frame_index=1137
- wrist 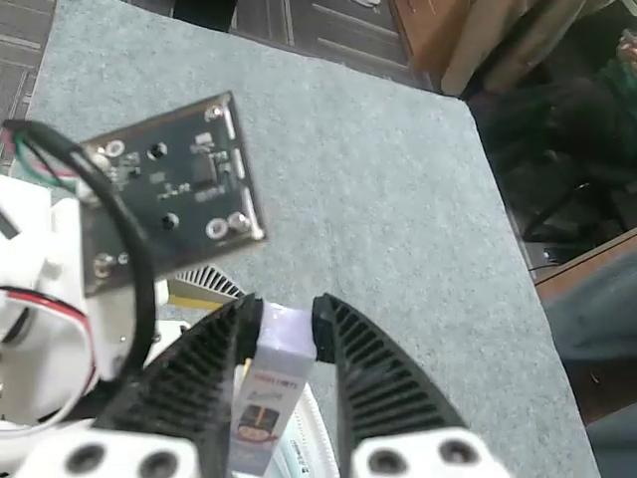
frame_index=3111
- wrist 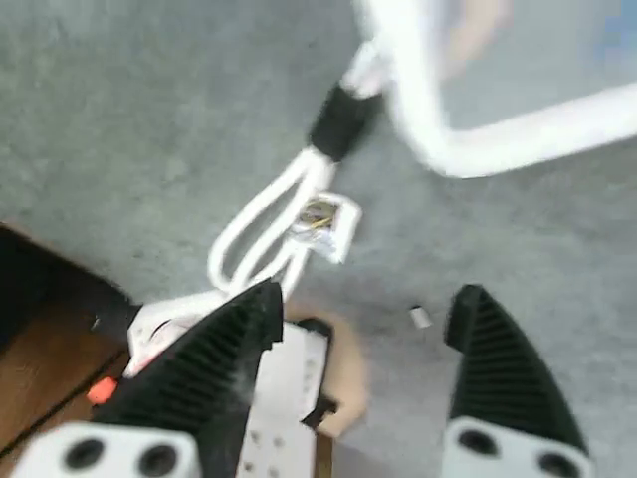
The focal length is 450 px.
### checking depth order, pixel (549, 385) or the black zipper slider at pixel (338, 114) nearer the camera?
It's pixel (549, 385).

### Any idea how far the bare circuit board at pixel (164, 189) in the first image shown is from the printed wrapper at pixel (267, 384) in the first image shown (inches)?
Close to 2.4in.

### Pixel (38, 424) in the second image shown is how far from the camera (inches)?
Looks like 8.8in.

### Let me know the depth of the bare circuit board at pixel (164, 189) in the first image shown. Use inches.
Somewhere near 5.0in.

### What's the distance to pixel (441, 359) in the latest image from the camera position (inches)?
Roughly 9.3in.

